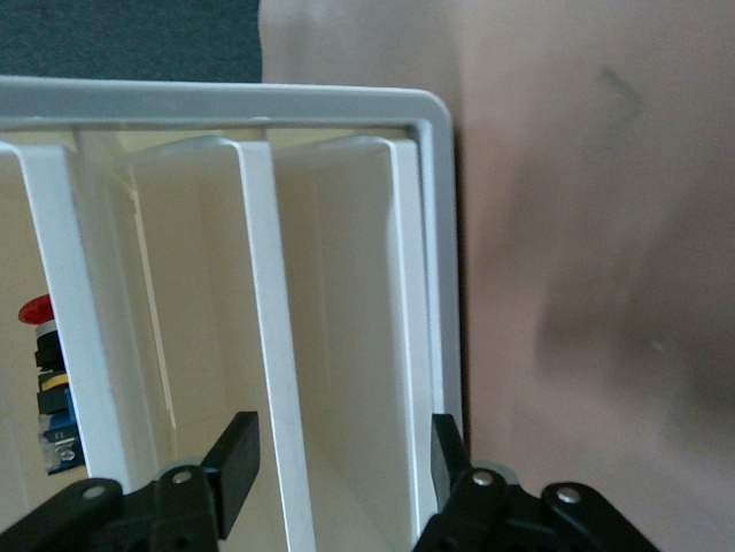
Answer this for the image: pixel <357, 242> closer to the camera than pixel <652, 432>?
no
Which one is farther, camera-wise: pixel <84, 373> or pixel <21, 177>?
pixel <21, 177>
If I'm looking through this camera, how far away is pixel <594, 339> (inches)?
5.8
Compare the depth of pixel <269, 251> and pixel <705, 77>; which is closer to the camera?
pixel <705, 77>
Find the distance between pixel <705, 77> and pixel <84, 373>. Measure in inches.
8.0
